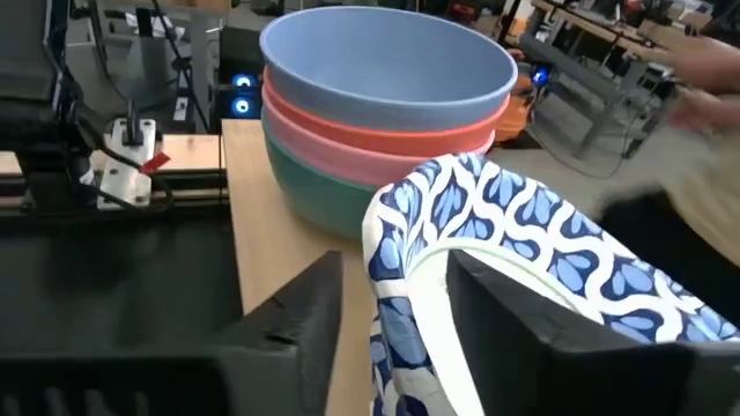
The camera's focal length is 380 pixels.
How much do the fingers need to go left or right to get in line with the pink bowl at (363, 166)?
Left: 0.013 m
gripper pushed 0.4 m where it points... still short of the blue top bowl at (382, 68)?
A. Yes B. No
B
What depth would a depth sensor at the camera report for the green bowl at (330, 200)?
A. 0.124 m B. 0.072 m C. 0.367 m D. 0.213 m
D
is it lined up with the green bowl at (330, 200) within 0.02 m or not
A. Yes B. No
B
wrist camera vertical offset from the gripper's centerline to the pink bowl at (363, 166)
Up: 0.009 m
Estimate the sideways and vertical offset of the blue top bowl at (382, 68) from the gripper's line of sight.
A. left: 0.000 m / up: 0.055 m B. left: 0.000 m / down: 0.055 m
A
